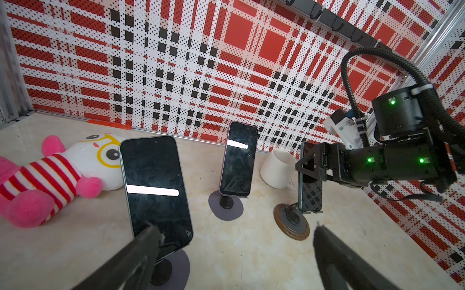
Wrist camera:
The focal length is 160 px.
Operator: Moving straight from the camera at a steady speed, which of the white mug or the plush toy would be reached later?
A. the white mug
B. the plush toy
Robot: A
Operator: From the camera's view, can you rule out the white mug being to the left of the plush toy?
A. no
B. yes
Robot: B
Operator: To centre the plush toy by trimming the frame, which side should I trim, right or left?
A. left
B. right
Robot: B
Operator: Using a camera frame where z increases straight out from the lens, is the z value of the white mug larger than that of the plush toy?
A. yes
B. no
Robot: A
